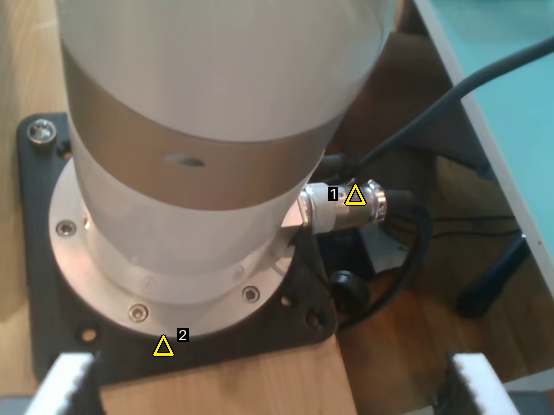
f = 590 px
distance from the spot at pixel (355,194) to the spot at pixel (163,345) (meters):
0.118
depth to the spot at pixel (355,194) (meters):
0.296
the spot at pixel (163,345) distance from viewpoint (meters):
0.269
